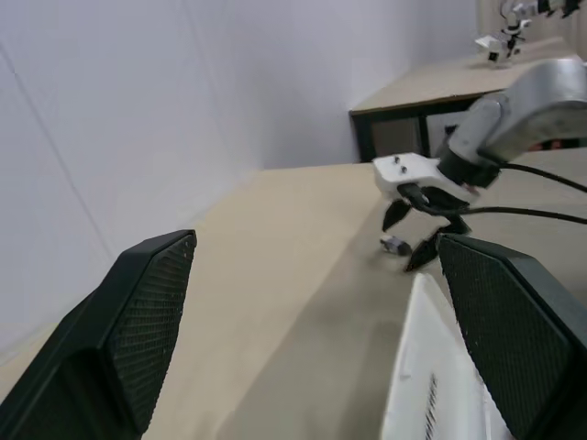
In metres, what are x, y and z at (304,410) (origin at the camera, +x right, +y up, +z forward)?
(0.010, -0.155, 0.295)

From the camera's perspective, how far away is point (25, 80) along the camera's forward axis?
49.4 cm

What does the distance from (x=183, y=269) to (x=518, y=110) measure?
0.327m

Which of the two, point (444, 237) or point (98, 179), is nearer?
point (444, 237)

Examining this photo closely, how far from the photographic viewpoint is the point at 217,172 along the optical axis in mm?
800

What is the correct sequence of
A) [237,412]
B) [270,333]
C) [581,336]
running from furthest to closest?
1. [270,333]
2. [237,412]
3. [581,336]

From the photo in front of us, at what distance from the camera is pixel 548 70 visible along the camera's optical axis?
294 millimetres

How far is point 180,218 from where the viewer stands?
72.2 centimetres

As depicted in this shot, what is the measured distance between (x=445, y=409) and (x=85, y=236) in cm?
54.7

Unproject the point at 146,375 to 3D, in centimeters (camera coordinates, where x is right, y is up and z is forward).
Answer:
(-2.8, -3.0, 7.0)

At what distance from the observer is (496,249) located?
0.082 metres

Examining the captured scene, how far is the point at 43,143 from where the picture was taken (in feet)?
1.682

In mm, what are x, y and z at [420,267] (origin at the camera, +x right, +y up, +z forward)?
(151, -54, 425)

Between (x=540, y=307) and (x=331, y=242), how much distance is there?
489 millimetres

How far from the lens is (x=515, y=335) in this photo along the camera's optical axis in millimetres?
69

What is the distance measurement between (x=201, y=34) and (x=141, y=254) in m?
0.796

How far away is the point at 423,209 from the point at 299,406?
0.219 metres

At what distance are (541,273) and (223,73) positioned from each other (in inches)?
32.59

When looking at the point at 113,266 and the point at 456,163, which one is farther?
the point at 456,163

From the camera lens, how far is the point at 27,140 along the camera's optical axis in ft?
1.628

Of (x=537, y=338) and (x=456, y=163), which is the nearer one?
(x=537, y=338)

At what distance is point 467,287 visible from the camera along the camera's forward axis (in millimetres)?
88

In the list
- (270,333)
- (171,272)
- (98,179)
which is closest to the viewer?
(171,272)
